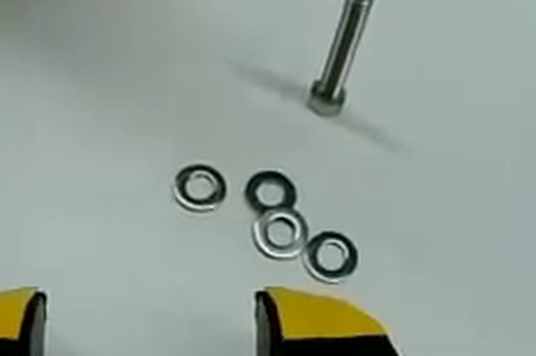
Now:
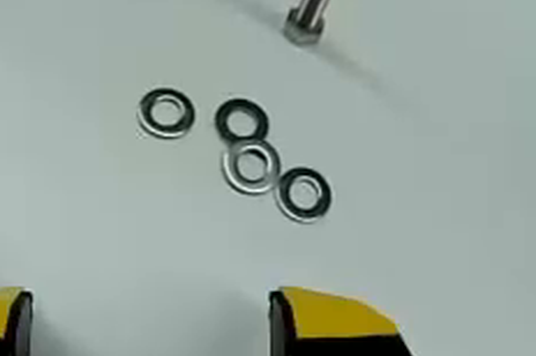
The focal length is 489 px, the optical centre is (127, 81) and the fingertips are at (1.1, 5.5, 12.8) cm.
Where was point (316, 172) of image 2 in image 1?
[343, 235]
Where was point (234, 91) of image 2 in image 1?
[263, 164]
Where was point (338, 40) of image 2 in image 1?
[358, 108]
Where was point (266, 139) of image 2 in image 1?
[294, 208]
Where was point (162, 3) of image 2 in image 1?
[190, 83]
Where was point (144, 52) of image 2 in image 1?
[172, 130]
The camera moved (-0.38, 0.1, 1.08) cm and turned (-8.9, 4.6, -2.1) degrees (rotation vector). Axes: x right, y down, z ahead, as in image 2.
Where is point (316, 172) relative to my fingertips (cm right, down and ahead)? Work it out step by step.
Same point in image 1: (343, 235)
Lens distortion: too large to triangulate
Depth ≈ 16.2 cm
Right of the camera ≈ 6.7 cm
Down from the camera ≈ 3.2 cm
Offset = (right, down, depth) - fingertips = (6.7, 3.2, 16.2) - (1.1, 5.5, 12.8) = (5.6, -2.3, 3.4) cm
Between the fingers? no
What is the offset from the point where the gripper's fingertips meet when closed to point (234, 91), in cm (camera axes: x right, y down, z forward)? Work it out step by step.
Same point in image 1: (263, 164)
Lens distortion: too large to triangulate
Depth ≈ 18.0 cm
Right of the camera = (x - centre x) * depth / focal length = (234 - 127) * 18.0 / 489 = 3.9 cm
Down from the camera = (y - centre y) * depth / focal length = (91 - 81) * 18.0 / 489 = 0.4 cm
Offset = (right, down, depth) - fingertips = (3.9, 0.4, 18.0) - (1.1, 5.5, 12.8) = (2.8, -5.1, 5.2) cm
Between the fingers? no
